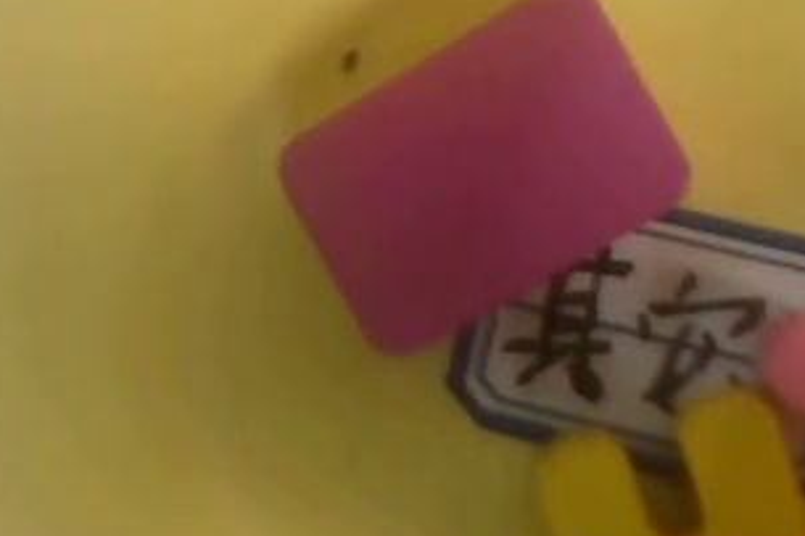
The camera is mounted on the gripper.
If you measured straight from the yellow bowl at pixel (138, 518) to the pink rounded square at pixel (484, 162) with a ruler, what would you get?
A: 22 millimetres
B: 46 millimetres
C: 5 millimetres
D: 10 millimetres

B

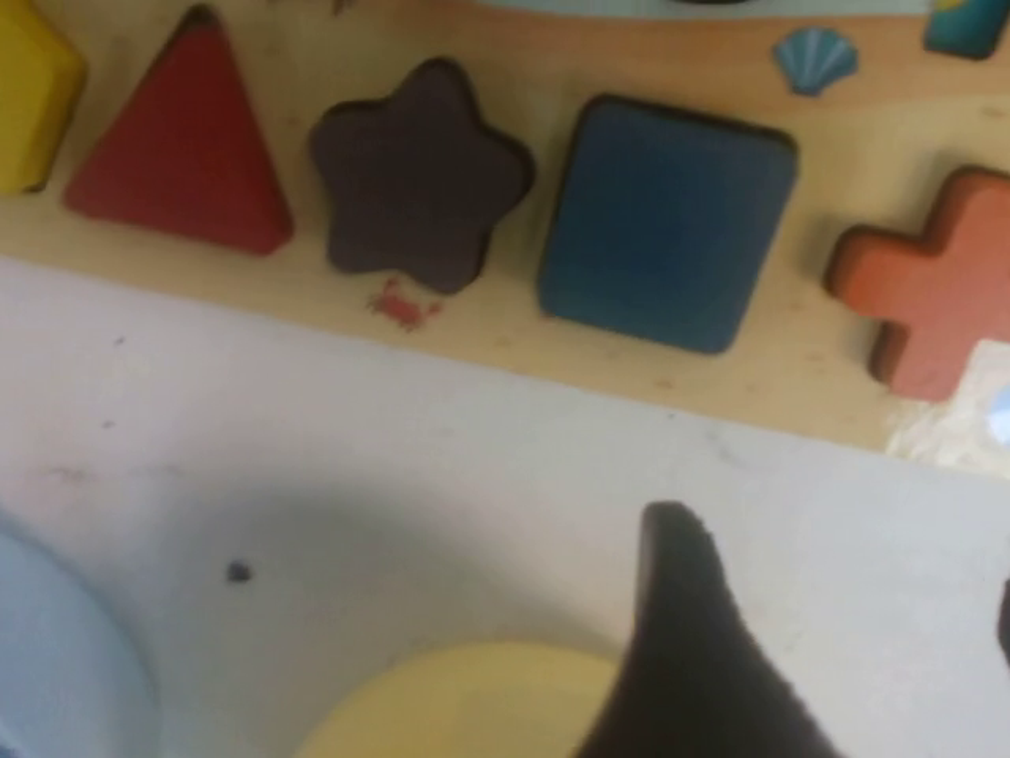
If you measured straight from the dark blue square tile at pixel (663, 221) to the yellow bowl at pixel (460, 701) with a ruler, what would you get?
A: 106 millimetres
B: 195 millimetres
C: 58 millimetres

A

